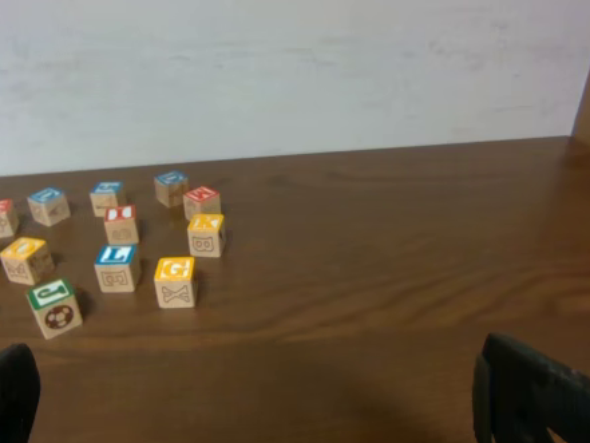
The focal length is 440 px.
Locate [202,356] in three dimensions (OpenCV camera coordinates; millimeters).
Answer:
(-67, 97, 306)

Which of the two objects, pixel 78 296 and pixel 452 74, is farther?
pixel 452 74

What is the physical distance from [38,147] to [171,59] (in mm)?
220

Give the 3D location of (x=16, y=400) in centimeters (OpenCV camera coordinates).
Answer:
(-5.3, 3.4, 7.7)

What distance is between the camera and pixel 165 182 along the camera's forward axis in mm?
479

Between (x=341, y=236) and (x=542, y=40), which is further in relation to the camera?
(x=542, y=40)

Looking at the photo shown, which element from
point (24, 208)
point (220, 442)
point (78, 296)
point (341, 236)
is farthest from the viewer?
point (24, 208)

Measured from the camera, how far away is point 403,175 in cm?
57.0

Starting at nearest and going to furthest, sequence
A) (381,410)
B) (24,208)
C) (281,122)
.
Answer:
(381,410) < (24,208) < (281,122)

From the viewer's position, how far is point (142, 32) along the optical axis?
51.3 cm

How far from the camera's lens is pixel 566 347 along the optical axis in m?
0.325

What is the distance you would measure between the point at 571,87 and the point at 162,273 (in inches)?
25.05

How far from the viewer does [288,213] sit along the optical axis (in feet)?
1.581

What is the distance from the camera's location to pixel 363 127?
0.630 metres

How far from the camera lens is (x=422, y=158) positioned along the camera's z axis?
0.617 m

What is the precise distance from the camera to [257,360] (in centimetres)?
30.6

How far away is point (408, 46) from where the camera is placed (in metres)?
0.585

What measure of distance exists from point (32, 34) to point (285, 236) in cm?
38.9

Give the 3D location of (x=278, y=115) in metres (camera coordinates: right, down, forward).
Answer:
(-0.024, -0.145, 0.598)

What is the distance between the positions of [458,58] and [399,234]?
0.302 metres

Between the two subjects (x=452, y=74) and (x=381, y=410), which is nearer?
(x=381, y=410)

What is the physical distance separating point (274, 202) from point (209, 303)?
17.9 centimetres

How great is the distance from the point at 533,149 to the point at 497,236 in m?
0.263
